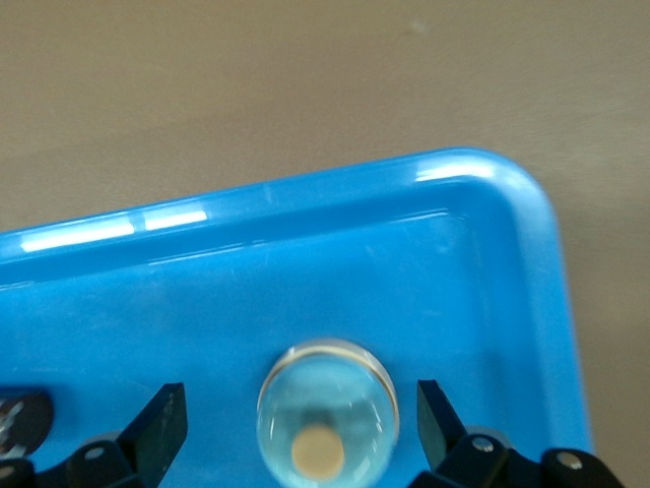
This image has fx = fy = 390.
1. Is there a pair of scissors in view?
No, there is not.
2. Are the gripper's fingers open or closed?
The gripper's fingers are open.
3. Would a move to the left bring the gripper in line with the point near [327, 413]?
no
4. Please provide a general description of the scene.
A glossy blue tray with raised edges and a rounded corner rests on a plain brown surface. A round, transparent object with a beige circular spot lies in the tray between two black gripper fingers. A dark, rounded object is partly visible at the left edge of the photo.
